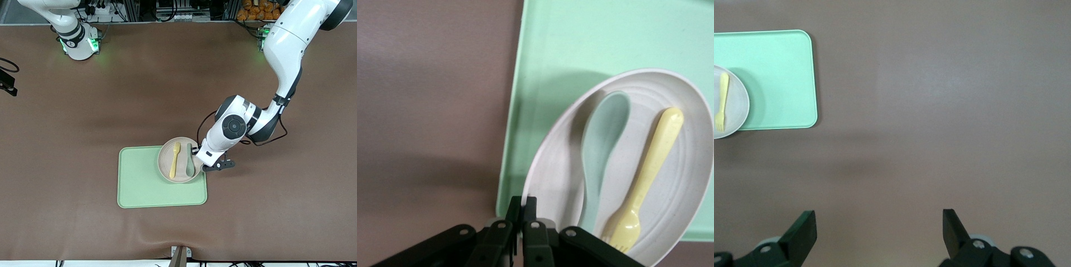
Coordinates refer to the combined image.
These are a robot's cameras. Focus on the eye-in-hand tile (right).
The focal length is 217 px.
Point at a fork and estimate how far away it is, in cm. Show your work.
Location: (721, 100)
Edge pixels: (719, 130), (724, 72)
Apparent size = √((724 - 719)² + (130 - 72)²) = 58 px
Physical size ≈ 16.3 cm
Depth = focal length × physical size / apparent size = 217 × 16.3 / 58 = 61.0 cm
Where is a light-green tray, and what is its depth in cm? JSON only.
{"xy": [775, 71], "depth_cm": 59.4}
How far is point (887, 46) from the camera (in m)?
0.582
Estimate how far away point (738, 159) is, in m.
0.637
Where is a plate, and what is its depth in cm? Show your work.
Location: (735, 109)
Edge pixels: (732, 72), (732, 133)
Apparent size = 133 - 72 = 61 px
Physical size ≈ 16.9 cm
Depth = focal length × physical size / apparent size = 217 × 16.9 / 61 = 60.1 cm
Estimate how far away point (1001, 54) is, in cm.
57.8
